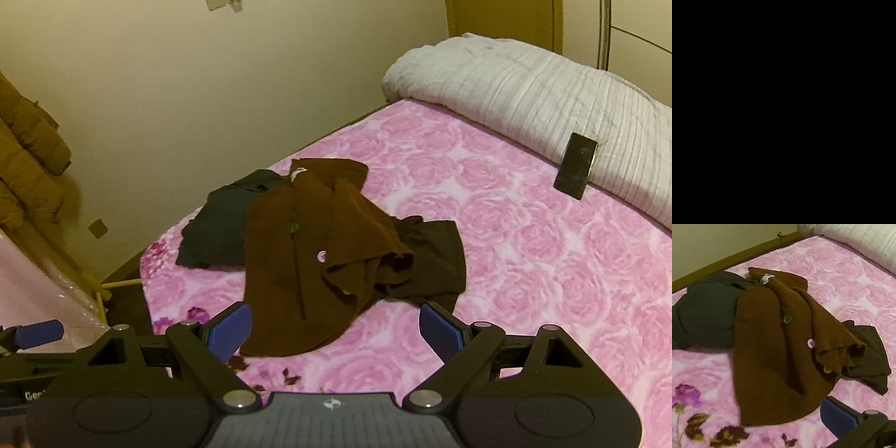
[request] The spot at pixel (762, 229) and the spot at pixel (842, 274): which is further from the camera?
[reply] spot at pixel (762, 229)
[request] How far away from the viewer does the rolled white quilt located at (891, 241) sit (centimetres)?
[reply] 83.7
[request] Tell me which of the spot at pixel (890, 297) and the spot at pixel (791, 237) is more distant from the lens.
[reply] spot at pixel (791, 237)
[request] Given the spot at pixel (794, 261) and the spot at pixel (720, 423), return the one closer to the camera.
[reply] spot at pixel (720, 423)
